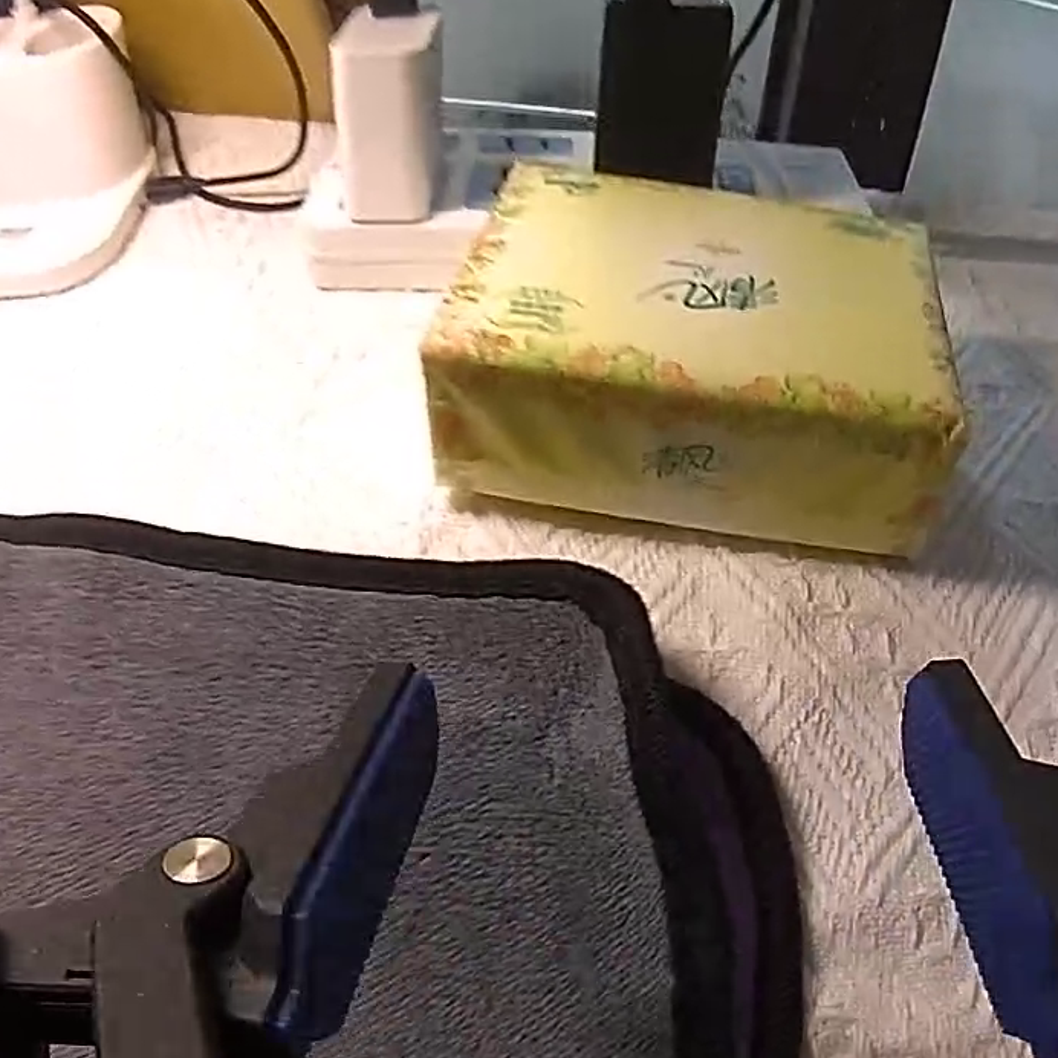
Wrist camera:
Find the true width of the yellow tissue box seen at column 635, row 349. 0.118 m.
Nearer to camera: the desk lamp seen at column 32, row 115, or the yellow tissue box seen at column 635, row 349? The yellow tissue box.
